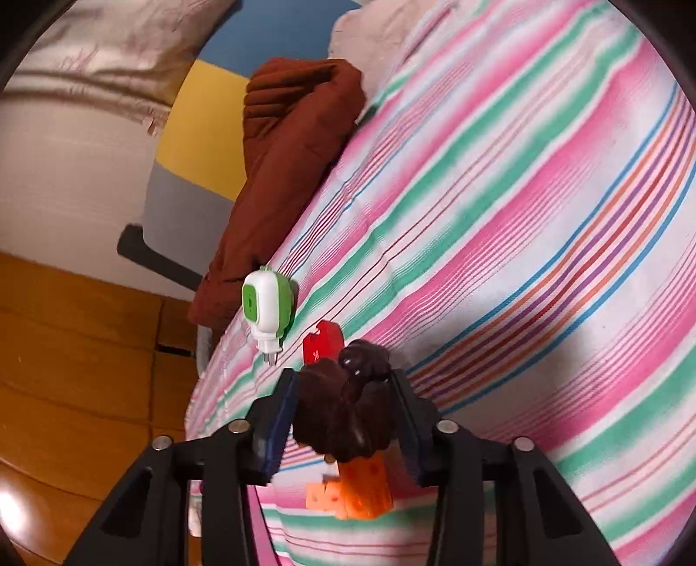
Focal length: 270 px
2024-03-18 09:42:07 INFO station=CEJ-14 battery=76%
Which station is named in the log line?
Station CEJ-14
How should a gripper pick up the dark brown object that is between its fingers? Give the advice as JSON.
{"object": "dark brown object", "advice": "Close the fingers gently on opposite sides, check that the hold is steady, then lift slowly clear of the nearby blocks."}
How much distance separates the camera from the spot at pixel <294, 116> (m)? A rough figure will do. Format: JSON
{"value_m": 0.24}
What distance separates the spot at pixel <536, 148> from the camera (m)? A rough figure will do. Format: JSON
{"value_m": 0.10}
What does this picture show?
A black two-fingered gripper is around a dark brown object above a striped sheet, with orange and red pieces, a plug-in device and a folded rust-coloured cloth nearby.
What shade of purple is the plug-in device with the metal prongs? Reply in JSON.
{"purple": false, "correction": "The plug-in device is green and white, not purple."}
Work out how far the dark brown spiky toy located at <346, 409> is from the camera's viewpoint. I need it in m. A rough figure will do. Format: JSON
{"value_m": 0.11}
